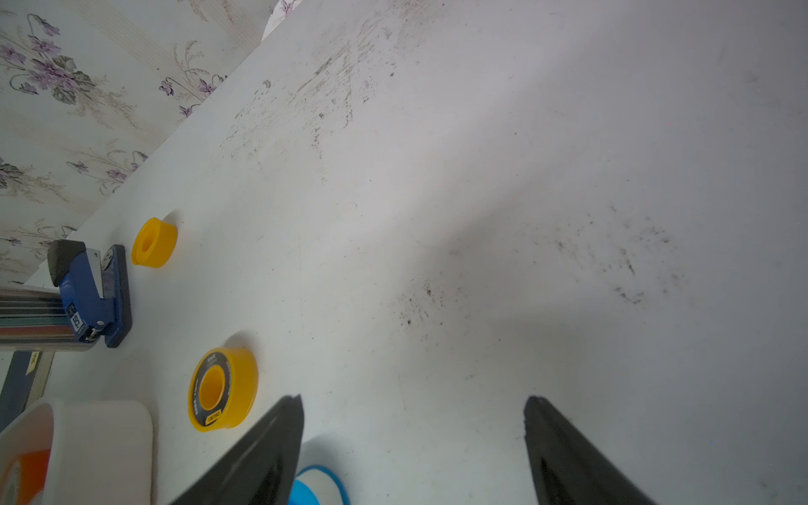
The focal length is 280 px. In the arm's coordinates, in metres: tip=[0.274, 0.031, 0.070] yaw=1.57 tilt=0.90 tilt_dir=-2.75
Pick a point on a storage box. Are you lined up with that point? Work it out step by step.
Storage box: at (100, 450)
Spot straight below the gripper: (463, 393)
Offset right in the picture ≈ -0.273 m
Offset up in the picture ≈ -0.048 m
Picture right, in the arm's axes = (cos(yaw), sin(yaw)) = (cos(1.57), sin(1.57)) = (0.001, 1.000)
Picture up, in the arm's axes = (-sin(yaw), cos(yaw)) = (-1.000, 0.001)
Move = offset right × picture right + offset up × picture up = -0.273 × (0.001, 1.000) + (-0.048) × (-1.000, 0.001) = (0.048, -0.273) m
Target = tip + move = (0.274, 0.031) + (0.048, -0.273) = (0.322, -0.242) m
Length of the move = √(0.048² + (-0.273)²) = 0.277 m
Lined up (within 0.02 m)? 0.277 ≥ 0.02, so no
